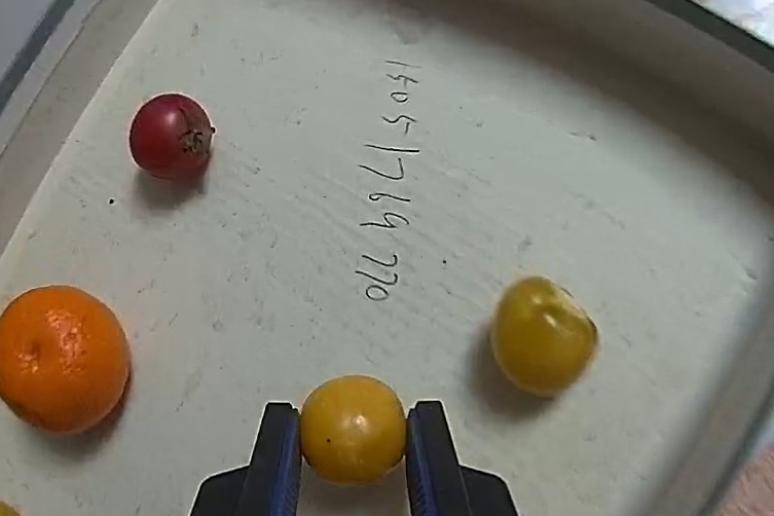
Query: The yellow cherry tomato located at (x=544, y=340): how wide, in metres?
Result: I'd estimate 0.022 metres.
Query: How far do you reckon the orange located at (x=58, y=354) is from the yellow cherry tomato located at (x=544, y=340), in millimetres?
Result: roughly 111 millimetres
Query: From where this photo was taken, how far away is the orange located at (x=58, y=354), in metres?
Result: Approximately 0.142 metres.
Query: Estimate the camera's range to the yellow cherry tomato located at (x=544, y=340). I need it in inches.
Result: Approximately 4.7 inches.
